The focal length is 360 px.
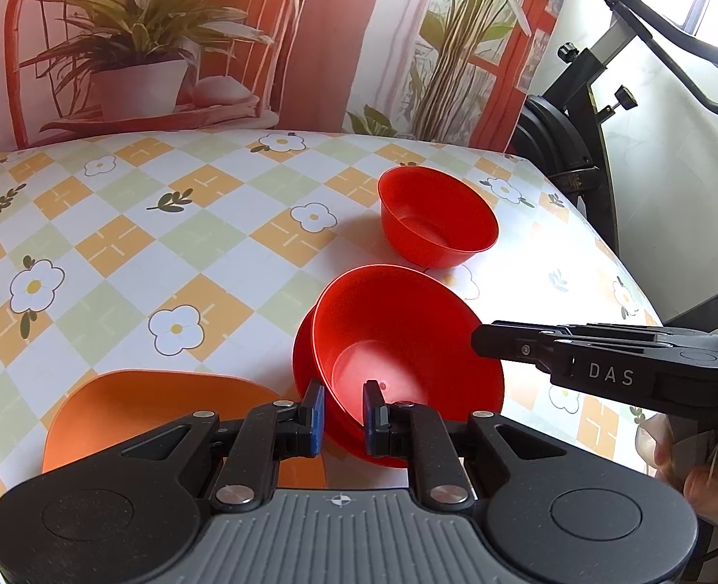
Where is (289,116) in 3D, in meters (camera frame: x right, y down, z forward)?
(-0.111, -0.289, 0.540)

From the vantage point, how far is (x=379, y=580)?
0.129ft

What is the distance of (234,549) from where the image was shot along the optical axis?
0.043m

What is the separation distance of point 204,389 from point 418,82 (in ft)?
1.976

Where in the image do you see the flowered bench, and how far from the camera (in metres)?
(106, 245), 0.254 metres

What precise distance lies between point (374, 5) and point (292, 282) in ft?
1.470

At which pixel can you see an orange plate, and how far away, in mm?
[155,405], 175 mm

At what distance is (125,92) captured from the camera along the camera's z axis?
37.4 centimetres

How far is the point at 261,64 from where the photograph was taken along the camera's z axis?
0.447 metres

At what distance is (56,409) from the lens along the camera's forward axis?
0.545 ft

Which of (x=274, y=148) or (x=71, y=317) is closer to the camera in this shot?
(x=71, y=317)

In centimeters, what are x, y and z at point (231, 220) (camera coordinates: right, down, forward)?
(-11.3, -6.5, 30.7)

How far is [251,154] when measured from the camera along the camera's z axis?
380mm

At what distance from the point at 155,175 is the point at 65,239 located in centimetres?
11.9

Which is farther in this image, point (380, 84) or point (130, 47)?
point (380, 84)

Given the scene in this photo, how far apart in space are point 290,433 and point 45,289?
262 mm

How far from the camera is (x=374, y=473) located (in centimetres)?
20.8

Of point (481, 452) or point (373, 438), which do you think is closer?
point (481, 452)

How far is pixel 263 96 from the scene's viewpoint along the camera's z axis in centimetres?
49.3
